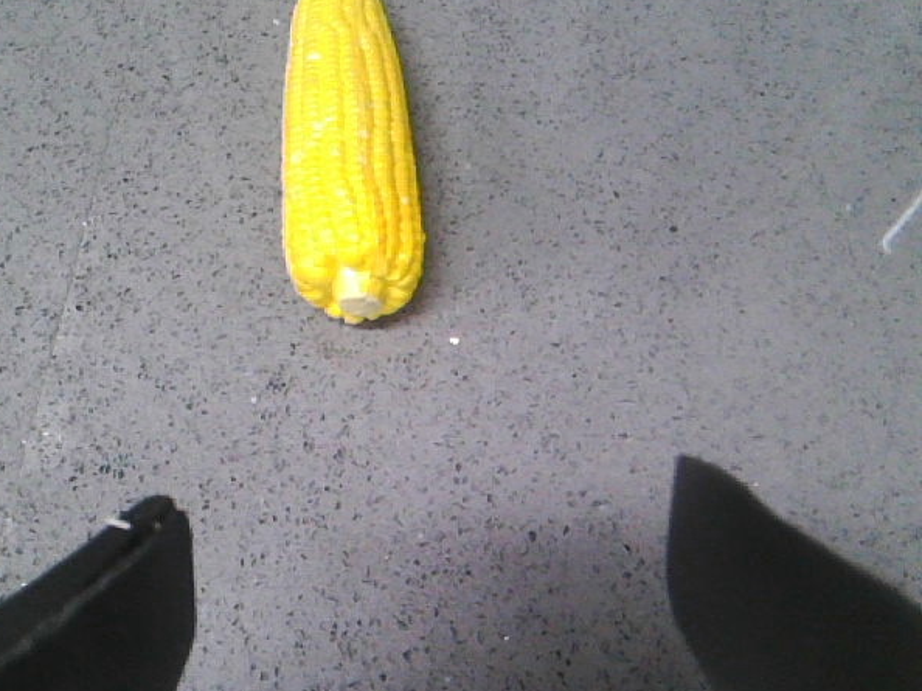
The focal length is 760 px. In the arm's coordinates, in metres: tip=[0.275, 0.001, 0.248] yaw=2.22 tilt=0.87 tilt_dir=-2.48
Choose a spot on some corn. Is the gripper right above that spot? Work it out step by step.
Corn: pixel (350, 154)
Where the gripper would land: (446, 660)
Offset right in the image ≈ -0.030 m
Offset up in the image ≈ 0.157 m
Image right, in the arm's axes = (cos(yaw), sin(yaw)) = (cos(2.22), sin(2.22)) = (-0.605, 0.797)
Image up, in the arm's axes = (-sin(yaw), cos(yaw)) = (-0.797, -0.605)
Move = offset right × image right + offset up × image up = -0.030 × (-0.605, 0.797) + 0.157 × (-0.797, -0.605) = (-0.107, -0.119) m
Target = tip + move = (0.275, 0.001) + (-0.107, -0.119) = (0.168, -0.118) m
Distance to move = √((-0.107)² + (-0.119)²) = 0.160 m
Lined up (within 0.02 m)? 0.160 ≥ 0.02, so no
